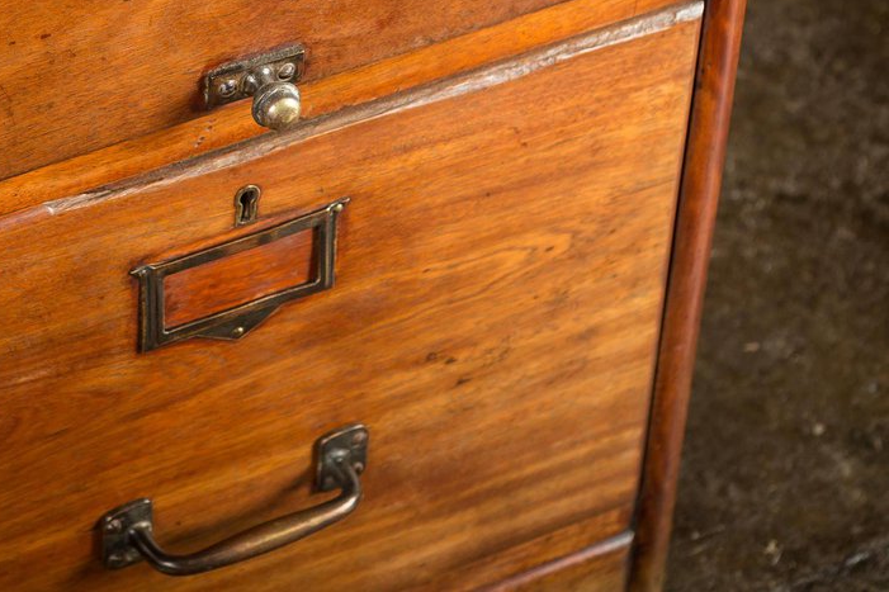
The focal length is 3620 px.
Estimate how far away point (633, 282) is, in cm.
145.6
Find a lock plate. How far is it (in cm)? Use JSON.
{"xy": [250, 75], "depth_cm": 127.8}
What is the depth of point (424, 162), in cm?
135.1
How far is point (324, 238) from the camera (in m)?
1.34
